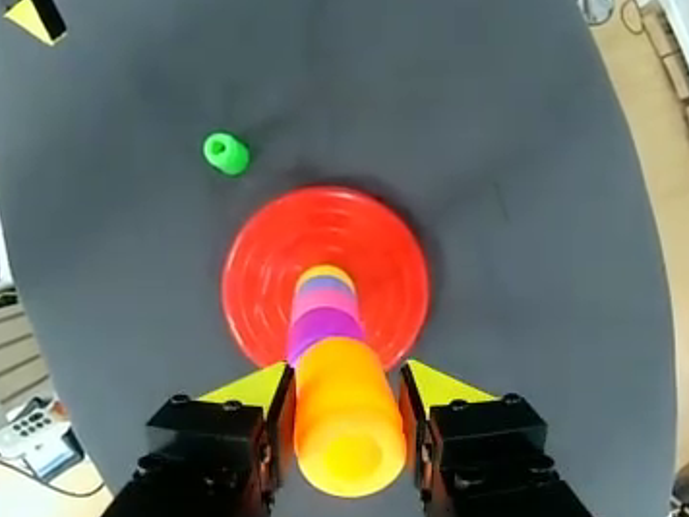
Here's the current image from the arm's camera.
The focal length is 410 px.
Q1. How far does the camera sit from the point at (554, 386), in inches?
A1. 14.3 inches

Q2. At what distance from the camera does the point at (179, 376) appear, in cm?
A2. 35.0 centimeters

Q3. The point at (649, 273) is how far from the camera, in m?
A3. 0.357 meters

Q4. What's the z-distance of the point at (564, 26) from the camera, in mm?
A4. 332 millimeters

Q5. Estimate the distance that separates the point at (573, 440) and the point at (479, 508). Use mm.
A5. 414 millimeters

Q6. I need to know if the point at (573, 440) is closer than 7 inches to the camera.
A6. no

